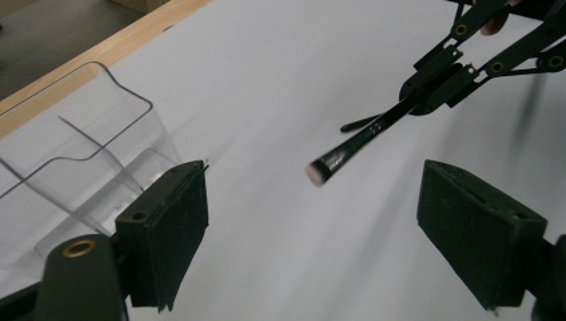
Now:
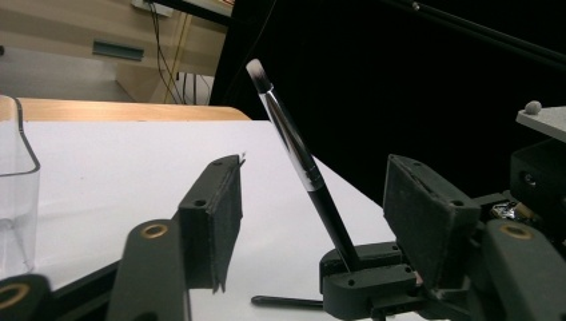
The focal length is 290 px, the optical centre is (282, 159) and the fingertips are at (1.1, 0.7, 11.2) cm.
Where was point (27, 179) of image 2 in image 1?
[148, 117]
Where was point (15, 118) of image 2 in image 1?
[105, 74]
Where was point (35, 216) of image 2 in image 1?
[166, 134]
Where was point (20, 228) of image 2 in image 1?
[160, 149]
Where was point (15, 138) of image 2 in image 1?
[116, 90]
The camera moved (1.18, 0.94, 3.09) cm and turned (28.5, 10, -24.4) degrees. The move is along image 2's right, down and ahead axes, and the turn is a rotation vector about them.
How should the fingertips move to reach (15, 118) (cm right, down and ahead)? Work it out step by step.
Match in image 1: (105, 74)
Lens distortion: small
Corrected for the turn = (105, 74) rotated by (-28.5, -10, 24.4) degrees = (71, 137)
Shift in x = 71 - 15 = 56 px
Pixels from centre = 71 - 282 = -211 px
Depth = (focal length * move right - pixels from centre * move ahead) / shift = (290 * 1.18 - (-211) * 3.09) / 56 = (342.2 - (-651.99)) / 56 = 994.19 / 56 = 17.8 cm
Right of the camera ≈ -16.6 cm
Down from the camera ≈ -2.6 cm
From the fingertips = (right, down, depth) - fingertips = (-16.6, -2.6, 17.8) - (1.1, 0.7, 11.2) = (-17.7, -3.3, 6.6) cm
If I closed now, would that point be between the fingertips? no
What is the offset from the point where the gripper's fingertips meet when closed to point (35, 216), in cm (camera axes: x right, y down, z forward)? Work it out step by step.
Match in image 1: (166, 134)
Lens distortion: small
Corrected for the turn = (166, 134) rotated by (-28.5, -10, 24.4) degrees = (88, 219)
Shift in x = 88 - 35 = 53 px
Pixels from centre = 88 - 282 = -194 px
Depth = (focal length * move right - pixels from centre * move ahead) / shift = (290 * 1.18 - (-194) * 3.09) / 53 = (342.2 - (-599.46)) / 53 = 941.66 / 53 = 17.8 cm
Right of the camera ≈ -15.4 cm
Down from the camera ≈ 3.5 cm
From the fingertips = (right, down, depth) - fingertips = (-15.4, 3.5, 17.8) - (1.1, 0.7, 11.2) = (-16.5, 2.8, 6.6) cm
If I closed now, would that point be between the fingertips? no
